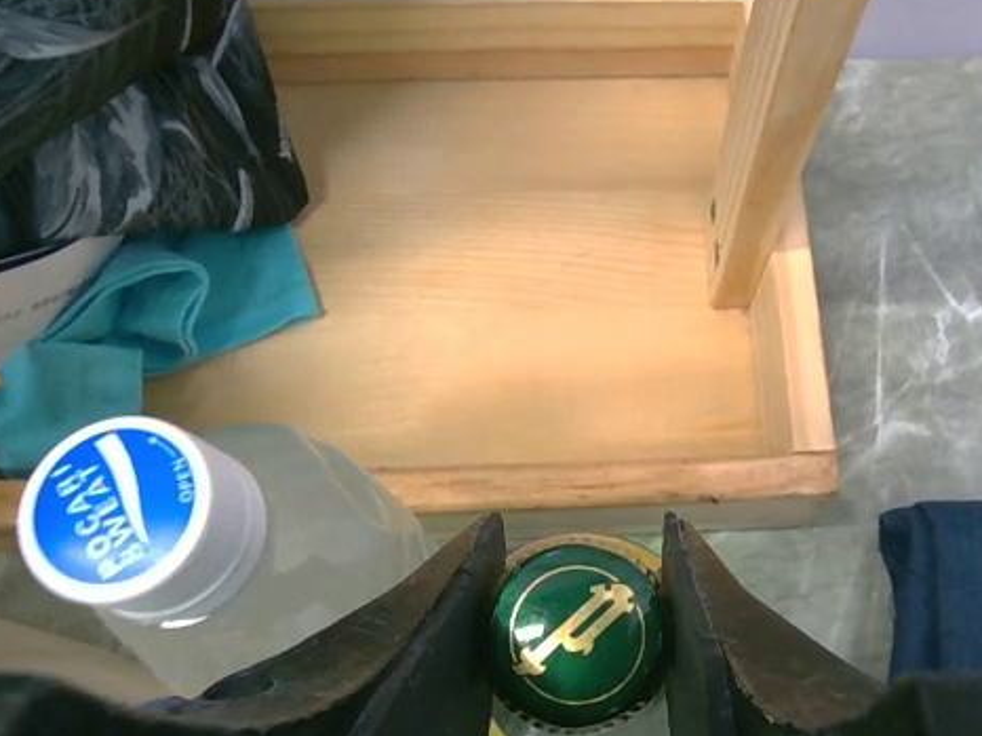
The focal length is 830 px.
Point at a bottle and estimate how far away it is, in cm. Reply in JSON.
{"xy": [226, 545], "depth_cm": 13.2}
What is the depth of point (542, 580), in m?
0.12
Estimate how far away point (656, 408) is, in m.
0.35
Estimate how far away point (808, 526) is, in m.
0.34
